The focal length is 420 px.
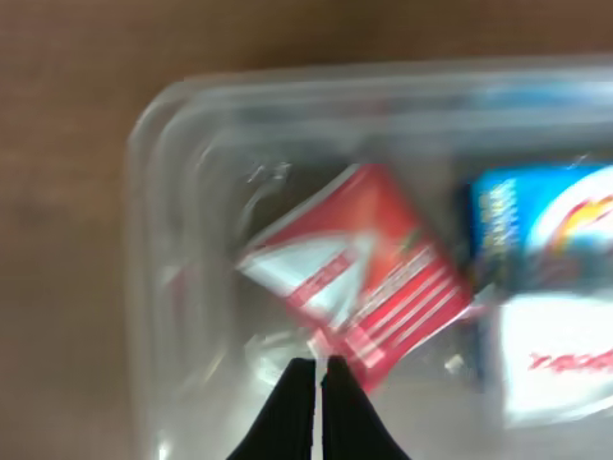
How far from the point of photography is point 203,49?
0.206m

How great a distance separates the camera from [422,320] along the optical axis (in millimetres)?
166

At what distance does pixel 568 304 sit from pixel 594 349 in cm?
1.9

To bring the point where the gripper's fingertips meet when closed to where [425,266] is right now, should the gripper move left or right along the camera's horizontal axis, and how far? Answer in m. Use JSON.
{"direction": "right", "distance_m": 0.048}

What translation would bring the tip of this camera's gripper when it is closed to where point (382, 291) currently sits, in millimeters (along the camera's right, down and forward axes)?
(30, -9, 69)

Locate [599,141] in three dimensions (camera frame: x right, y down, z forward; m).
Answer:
(0.156, -0.047, 0.218)

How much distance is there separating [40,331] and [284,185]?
0.138 meters

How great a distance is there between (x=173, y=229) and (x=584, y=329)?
180mm

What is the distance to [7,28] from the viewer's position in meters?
0.200

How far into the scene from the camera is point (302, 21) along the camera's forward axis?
208mm

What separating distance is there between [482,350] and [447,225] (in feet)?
0.211

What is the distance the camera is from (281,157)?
208 mm

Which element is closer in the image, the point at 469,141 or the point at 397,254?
the point at 397,254

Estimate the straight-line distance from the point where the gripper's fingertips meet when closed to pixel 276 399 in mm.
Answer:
25

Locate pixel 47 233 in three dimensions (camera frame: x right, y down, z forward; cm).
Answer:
(-12.6, 0.1, 20.1)

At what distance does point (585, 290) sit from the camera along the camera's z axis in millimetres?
154

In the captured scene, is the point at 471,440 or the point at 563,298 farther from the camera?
the point at 471,440

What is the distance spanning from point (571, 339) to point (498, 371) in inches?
1.13

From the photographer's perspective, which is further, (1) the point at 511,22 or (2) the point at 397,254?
(1) the point at 511,22

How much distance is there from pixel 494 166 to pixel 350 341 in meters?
0.122

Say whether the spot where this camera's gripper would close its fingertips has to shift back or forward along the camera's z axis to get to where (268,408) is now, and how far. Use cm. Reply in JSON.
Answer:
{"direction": "back", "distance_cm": 2.7}

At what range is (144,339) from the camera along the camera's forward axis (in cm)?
20.4

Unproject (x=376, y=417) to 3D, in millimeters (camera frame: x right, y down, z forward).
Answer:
(11, 30, 66)

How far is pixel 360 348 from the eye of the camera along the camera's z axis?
0.539ft

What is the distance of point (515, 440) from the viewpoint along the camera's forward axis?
0.704 ft
